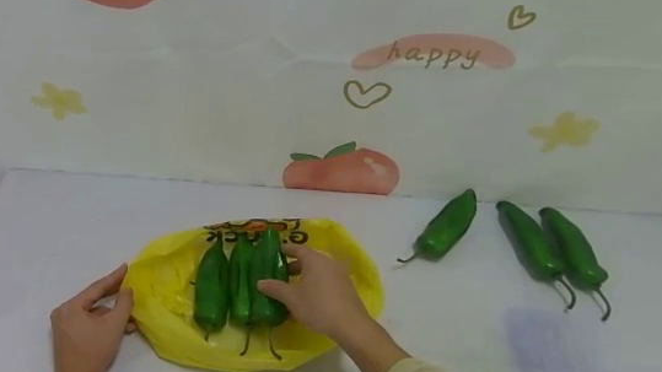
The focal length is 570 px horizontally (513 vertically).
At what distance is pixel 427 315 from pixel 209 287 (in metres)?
0.26

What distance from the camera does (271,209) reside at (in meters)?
0.85

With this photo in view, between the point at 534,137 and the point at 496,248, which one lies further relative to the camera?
the point at 496,248

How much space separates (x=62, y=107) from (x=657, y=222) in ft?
2.62

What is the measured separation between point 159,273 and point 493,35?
0.48m

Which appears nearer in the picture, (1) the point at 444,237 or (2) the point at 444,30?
(2) the point at 444,30

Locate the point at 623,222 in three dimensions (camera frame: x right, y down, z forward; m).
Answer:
(0.377, 0.047, 0.862)

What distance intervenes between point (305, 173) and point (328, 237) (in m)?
0.10

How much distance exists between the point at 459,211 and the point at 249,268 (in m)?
0.29

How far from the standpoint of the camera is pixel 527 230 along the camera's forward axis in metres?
0.79

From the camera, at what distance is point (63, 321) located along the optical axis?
1.967 ft

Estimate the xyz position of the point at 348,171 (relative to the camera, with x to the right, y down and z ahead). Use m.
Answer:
(0.021, -0.022, 0.796)

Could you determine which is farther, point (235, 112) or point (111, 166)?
point (111, 166)

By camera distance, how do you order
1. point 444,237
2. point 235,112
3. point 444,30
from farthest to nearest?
point 444,237, point 235,112, point 444,30

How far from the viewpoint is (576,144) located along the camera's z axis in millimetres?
750

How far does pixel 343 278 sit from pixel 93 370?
27.9 cm

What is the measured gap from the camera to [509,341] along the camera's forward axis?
734 mm

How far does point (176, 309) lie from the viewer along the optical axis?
26.40 inches

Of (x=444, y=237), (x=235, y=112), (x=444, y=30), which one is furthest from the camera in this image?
(x=444, y=237)

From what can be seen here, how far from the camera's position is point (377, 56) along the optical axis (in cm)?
61.3

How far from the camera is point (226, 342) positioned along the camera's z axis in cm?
66.8

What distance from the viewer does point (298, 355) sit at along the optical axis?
0.64m

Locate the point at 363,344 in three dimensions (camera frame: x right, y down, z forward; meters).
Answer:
(0.025, 0.154, 0.546)
